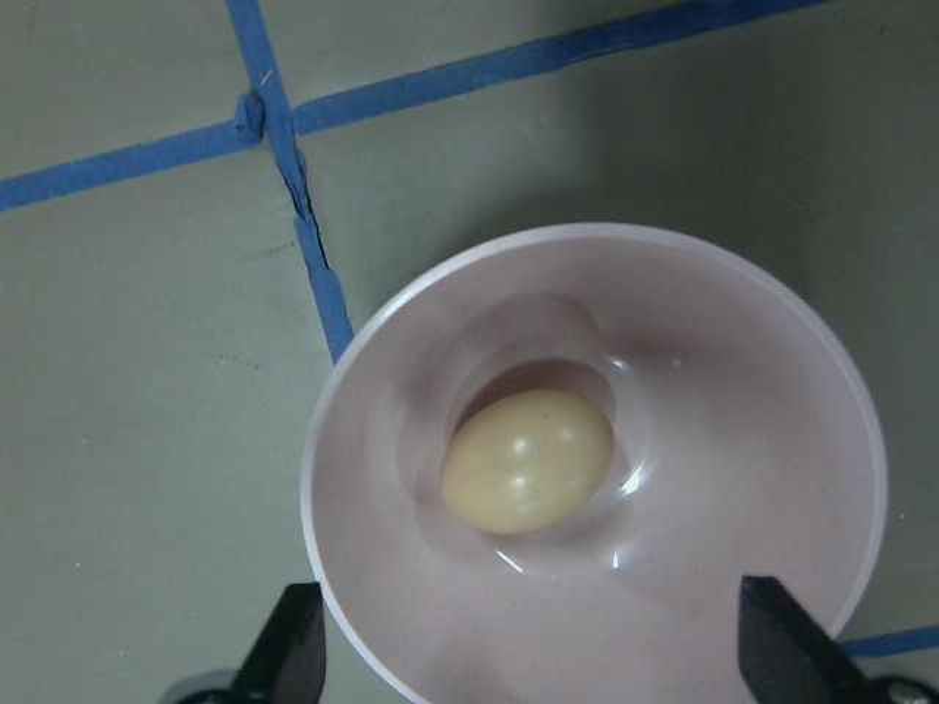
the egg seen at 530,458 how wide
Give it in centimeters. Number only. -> 5.8
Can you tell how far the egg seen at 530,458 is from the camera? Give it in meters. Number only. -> 0.206
